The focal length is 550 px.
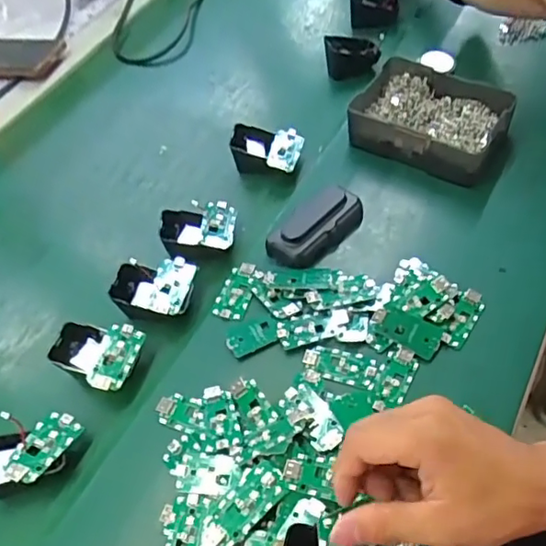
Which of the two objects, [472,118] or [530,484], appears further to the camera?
[472,118]

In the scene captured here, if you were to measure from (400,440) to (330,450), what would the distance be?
169 millimetres

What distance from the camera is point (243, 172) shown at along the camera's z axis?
2.197ft

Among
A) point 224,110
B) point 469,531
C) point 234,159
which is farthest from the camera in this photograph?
point 224,110

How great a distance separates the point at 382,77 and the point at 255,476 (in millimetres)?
494

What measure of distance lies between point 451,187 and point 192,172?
29.8 centimetres

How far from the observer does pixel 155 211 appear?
676mm

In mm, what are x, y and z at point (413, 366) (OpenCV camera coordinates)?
(125, 83, 471)

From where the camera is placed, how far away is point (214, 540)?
0.39 meters

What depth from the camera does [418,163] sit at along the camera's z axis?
0.63 metres

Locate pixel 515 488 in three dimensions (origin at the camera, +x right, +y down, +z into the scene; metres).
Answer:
(0.124, 0.110, 0.255)

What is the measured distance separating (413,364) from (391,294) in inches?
2.89

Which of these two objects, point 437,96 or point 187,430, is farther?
point 437,96

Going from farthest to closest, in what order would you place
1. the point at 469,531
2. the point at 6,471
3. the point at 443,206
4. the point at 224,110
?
the point at 224,110 > the point at 443,206 > the point at 6,471 > the point at 469,531

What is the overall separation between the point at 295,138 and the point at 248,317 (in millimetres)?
247

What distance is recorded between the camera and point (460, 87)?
0.66m

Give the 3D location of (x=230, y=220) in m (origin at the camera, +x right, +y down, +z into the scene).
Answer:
(-0.040, -0.050, 0.604)

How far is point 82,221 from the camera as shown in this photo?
0.76 meters

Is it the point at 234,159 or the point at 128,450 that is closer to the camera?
the point at 128,450

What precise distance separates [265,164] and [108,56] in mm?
365

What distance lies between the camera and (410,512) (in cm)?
26.5

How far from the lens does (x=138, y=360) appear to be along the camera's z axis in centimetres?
50.8

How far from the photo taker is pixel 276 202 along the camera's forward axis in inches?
25.06
